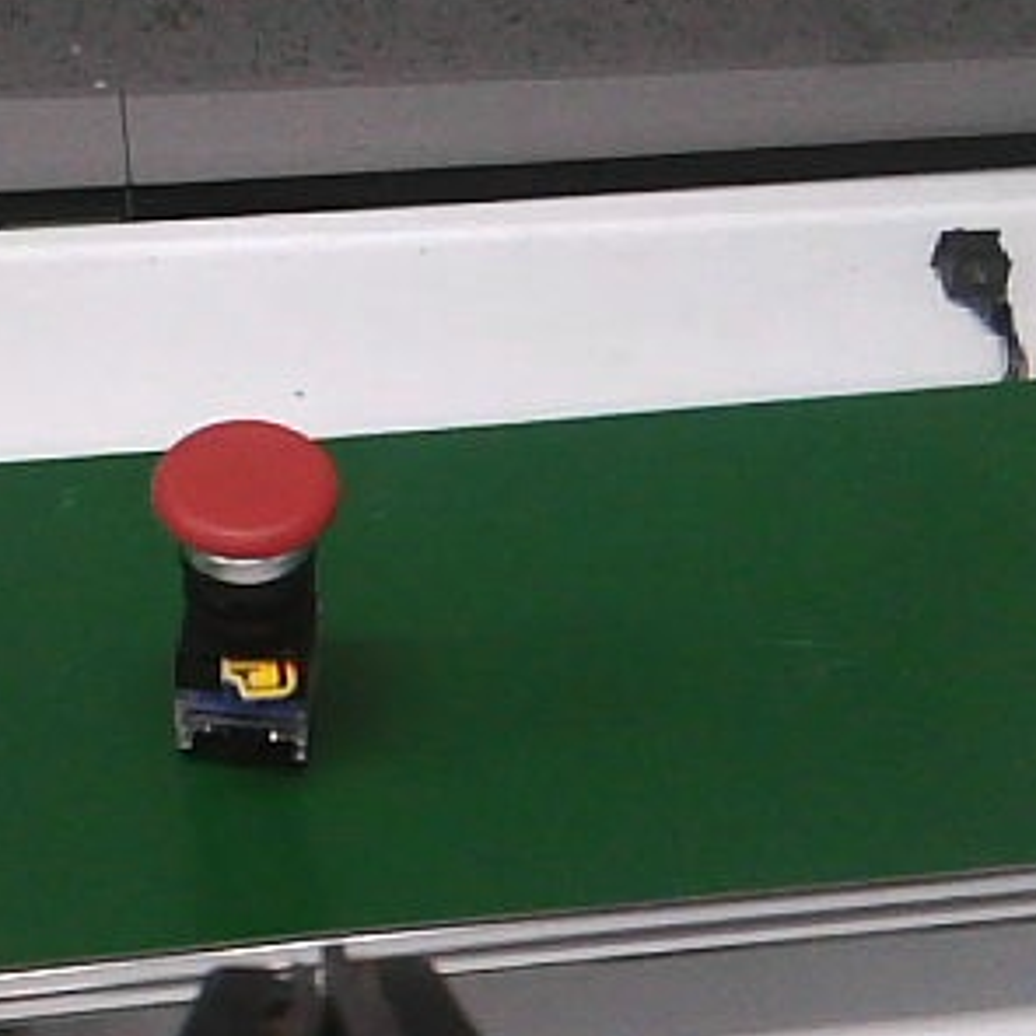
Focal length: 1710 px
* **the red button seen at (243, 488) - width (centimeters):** 3.6
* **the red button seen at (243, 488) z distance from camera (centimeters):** 33.7
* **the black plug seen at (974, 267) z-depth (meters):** 0.590
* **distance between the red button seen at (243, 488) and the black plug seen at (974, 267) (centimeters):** 36.3
